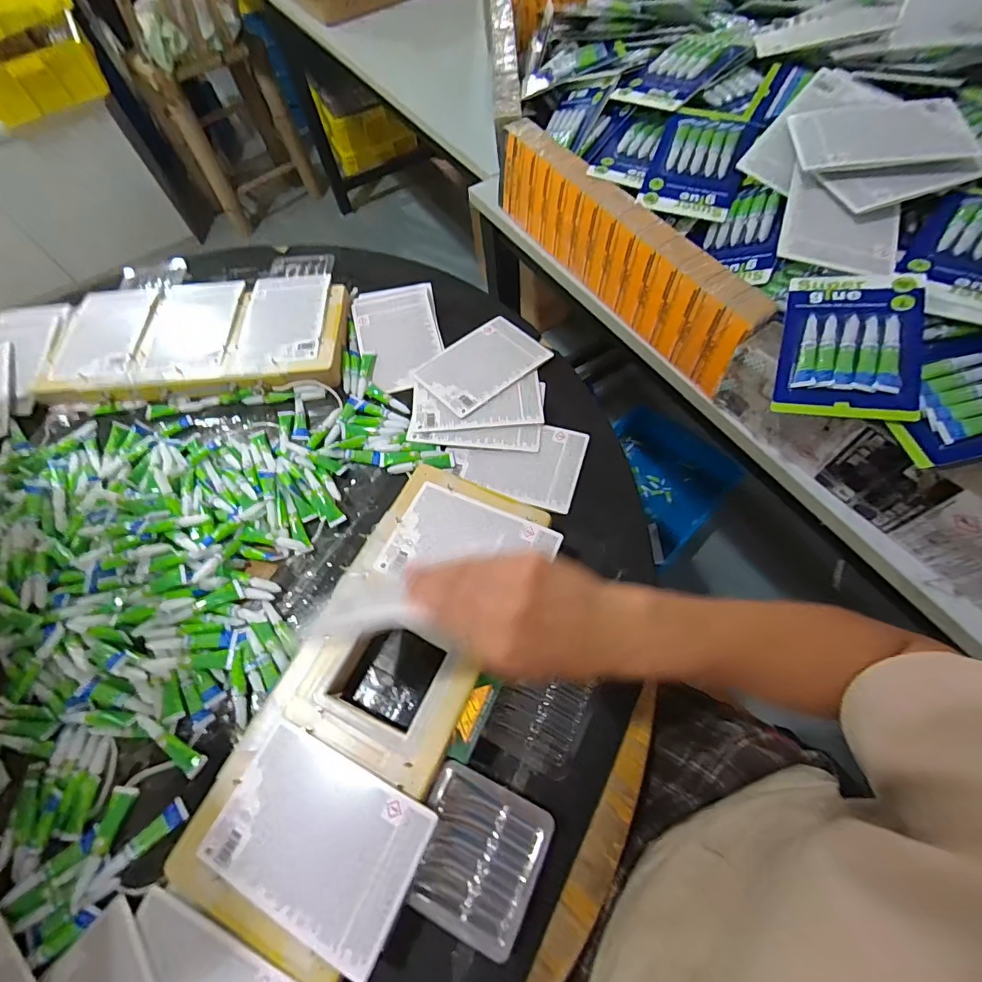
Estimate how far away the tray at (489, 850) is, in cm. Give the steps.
Edges: (502, 786), (451, 936)
Physical size ≈ 13.3 cm
Size in the image = √((502 − 451)² + (936 − 786)²) = 158 px
Focal length ≈ 470 px
Distance from the camera = focal length × physical size / size in the image = 470 × 13.3 / 158 = 39.6 cm
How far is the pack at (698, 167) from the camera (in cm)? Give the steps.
Edges: (714, 118), (680, 216)
Physical size ≈ 13.7 cm
Size in the image = √((714 − 680)² + (216 − 118)²) = 104 px
Distance from the camera = focal length × physical size / size in the image = 470 × 13.7 / 104 = 61.9 cm
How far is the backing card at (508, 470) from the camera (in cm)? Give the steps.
Edges: (446, 449), (575, 487)
Physical size ≈ 16.8 cm
Size in the image = √((575 − 446)² + (487 − 449)²) = 134 px
Distance from the camera = focal length × physical size / size in the image = 470 × 16.8 / 134 = 58.9 cm
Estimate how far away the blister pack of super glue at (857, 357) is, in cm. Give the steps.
Edges: (779, 348), (922, 348)
Physical size ≈ 14.2 cm
Size in the image = 922 − 779 = 143 px
Distance from the camera = focal length × physical size / size in the image = 470 × 14.2 / 143 = 46.7 cm
